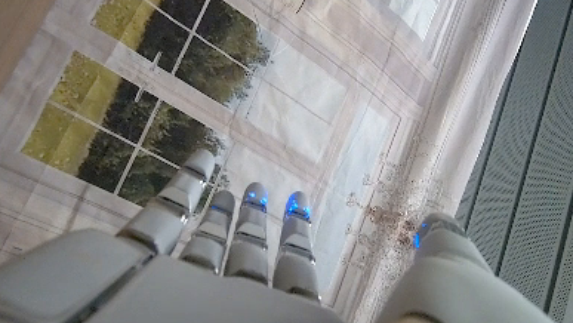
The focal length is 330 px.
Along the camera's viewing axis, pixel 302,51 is 0.626 m out.
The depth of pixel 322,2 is 0.648 m.
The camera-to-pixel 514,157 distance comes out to 1.482 m.
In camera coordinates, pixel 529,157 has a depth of 1.427 m.
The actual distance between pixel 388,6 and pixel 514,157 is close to 1.155 m.
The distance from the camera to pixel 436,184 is 0.742 m.
